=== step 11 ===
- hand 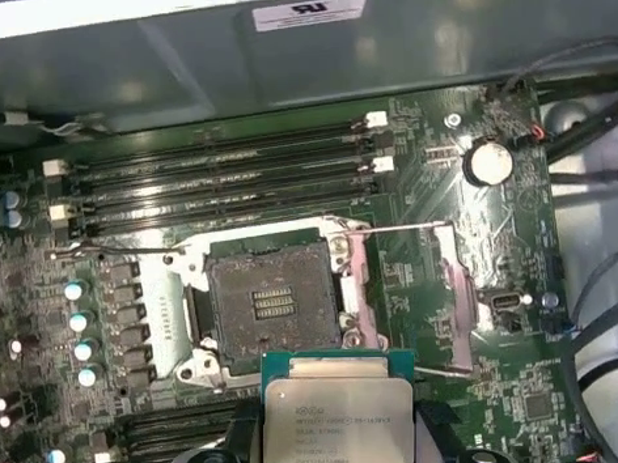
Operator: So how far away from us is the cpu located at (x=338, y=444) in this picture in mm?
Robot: 149 mm
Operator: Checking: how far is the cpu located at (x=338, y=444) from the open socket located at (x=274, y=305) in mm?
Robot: 107 mm
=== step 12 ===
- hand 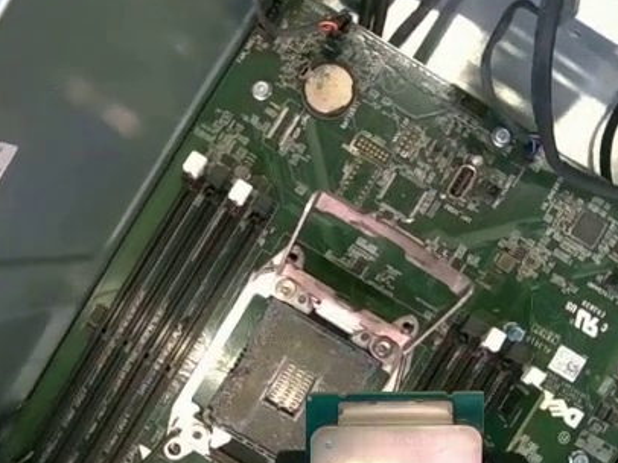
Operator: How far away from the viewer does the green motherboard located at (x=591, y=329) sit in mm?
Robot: 246 mm
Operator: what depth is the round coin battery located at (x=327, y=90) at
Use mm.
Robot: 247 mm
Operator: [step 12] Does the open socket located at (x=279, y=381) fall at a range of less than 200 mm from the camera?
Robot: nope
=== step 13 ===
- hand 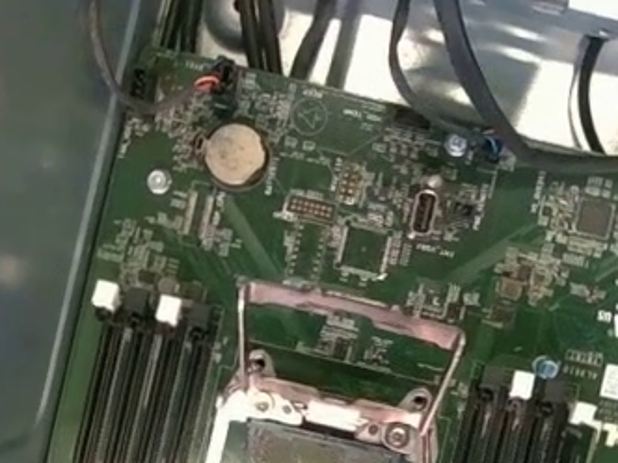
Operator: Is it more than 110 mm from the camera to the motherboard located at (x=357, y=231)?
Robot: yep
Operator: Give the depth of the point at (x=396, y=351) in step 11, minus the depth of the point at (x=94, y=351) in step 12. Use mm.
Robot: -98 mm
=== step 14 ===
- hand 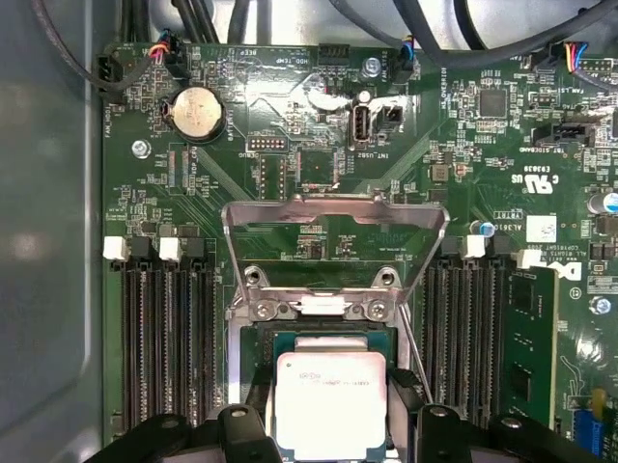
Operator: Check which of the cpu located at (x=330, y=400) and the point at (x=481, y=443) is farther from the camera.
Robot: the cpu located at (x=330, y=400)
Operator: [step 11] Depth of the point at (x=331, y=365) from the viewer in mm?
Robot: 154 mm
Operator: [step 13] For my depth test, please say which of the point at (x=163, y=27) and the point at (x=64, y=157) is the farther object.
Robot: the point at (x=163, y=27)
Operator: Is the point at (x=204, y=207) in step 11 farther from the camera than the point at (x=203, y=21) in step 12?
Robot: yep
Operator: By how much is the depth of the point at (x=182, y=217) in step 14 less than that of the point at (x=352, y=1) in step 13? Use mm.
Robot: 116 mm
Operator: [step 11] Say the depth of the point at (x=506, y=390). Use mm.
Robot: 259 mm
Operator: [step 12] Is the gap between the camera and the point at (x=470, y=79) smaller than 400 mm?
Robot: yep
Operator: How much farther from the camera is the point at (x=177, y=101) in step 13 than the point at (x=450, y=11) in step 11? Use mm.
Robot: 88 mm
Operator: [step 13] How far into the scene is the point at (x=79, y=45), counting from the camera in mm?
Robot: 226 mm
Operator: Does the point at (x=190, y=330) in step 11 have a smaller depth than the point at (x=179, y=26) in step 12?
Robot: nope
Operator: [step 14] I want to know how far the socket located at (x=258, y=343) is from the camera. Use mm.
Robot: 157 mm
